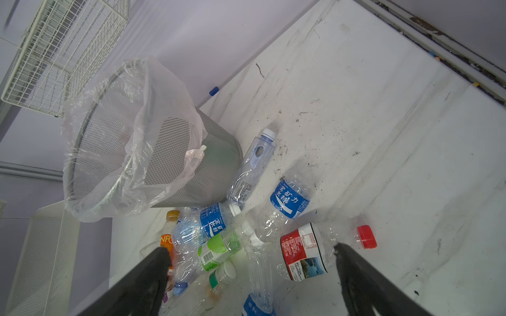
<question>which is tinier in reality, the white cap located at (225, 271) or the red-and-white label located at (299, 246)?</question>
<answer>The white cap</answer>
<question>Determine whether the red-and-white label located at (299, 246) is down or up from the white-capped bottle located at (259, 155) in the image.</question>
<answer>Down</answer>
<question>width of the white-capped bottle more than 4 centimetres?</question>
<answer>Yes</answer>
